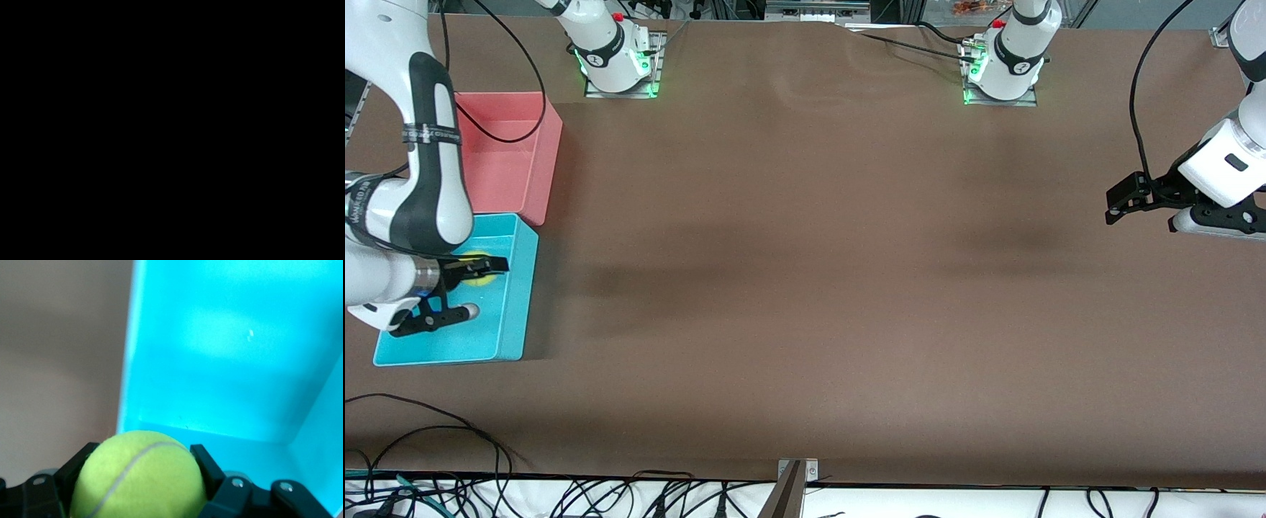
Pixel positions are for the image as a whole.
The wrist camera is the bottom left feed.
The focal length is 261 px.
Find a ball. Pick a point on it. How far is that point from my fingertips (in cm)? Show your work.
Where the fingertips would meet: at (147, 453), depth ≈ 16.4 cm
Ball: at (139, 482), depth ≈ 10.4 cm
Forward = object depth - fingertip depth = 10.4 - 16.4 = -6.0 cm
Right of the fingertips ≈ 0.1 cm
Down from the fingertips ≈ -1.0 cm
Total distance = sqrt(forward^2 + right^2 + down^2) = sqrt((-6.0)^2 + 0.1^2 + (-1.0)^2) = 6.1 cm
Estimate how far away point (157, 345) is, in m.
0.309
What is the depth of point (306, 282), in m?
0.273
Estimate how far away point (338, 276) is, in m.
0.270
